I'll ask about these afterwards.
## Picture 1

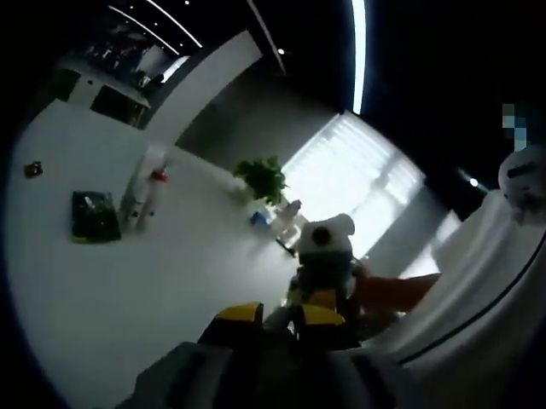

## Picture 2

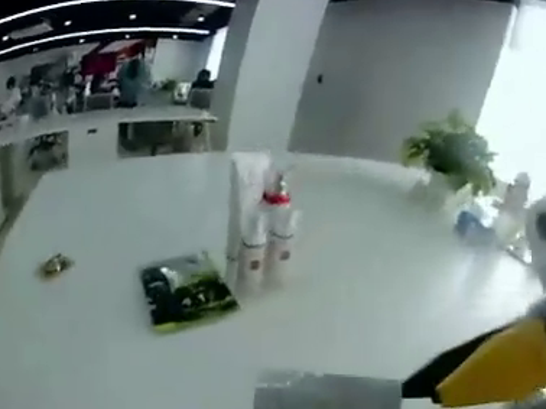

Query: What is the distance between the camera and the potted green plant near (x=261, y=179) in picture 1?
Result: 3.8 ft
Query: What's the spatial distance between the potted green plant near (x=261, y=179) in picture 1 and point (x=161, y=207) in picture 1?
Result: 2.6 ft
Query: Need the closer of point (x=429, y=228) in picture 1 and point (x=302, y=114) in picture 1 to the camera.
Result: point (x=429, y=228) in picture 1
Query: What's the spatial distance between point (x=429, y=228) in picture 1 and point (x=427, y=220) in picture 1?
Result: 0.4 ft
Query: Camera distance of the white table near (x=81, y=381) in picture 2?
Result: 0.8 ft
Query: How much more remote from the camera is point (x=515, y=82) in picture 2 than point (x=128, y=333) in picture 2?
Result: 4.7 ft
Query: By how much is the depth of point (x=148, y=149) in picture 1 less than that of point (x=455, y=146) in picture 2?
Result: 2.4 ft
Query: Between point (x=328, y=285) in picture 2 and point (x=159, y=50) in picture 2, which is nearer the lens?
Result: point (x=328, y=285) in picture 2
